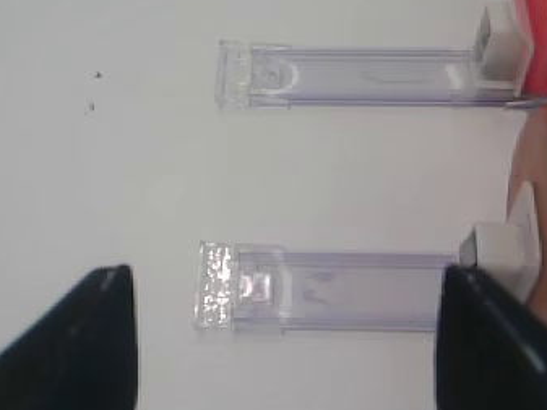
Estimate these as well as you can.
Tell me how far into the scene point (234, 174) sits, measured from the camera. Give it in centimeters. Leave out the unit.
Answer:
37.8
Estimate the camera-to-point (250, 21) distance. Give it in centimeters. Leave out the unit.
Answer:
42.7
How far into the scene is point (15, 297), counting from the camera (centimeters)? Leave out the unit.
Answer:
35.8
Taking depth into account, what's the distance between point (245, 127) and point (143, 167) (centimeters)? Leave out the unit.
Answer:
5.3
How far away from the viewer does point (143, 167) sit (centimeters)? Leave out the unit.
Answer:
38.4
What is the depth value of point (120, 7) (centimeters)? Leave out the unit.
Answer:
43.9
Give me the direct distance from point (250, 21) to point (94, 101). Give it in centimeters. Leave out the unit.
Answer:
9.4
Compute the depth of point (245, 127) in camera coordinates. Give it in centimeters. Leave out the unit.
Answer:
39.1
